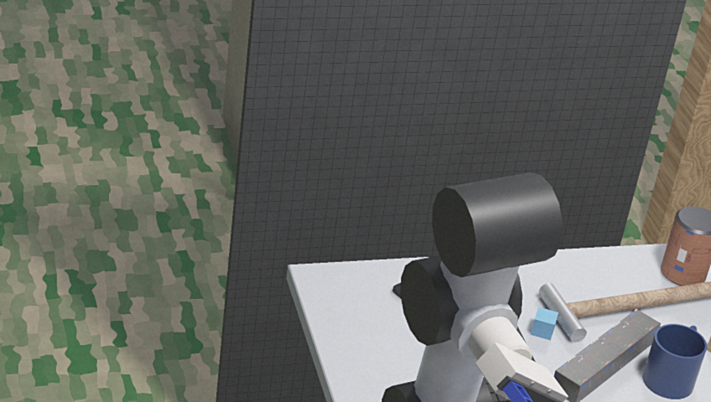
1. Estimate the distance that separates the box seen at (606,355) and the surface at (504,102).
That's roughly 0.64 m.
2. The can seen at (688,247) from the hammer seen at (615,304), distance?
Approximately 0.16 m.
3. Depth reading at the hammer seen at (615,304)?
Somewhere near 2.38 m.
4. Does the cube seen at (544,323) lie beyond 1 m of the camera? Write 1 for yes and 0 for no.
1
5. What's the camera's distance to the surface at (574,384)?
Roughly 2.20 m.
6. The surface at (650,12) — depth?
2.70 m, roughly.
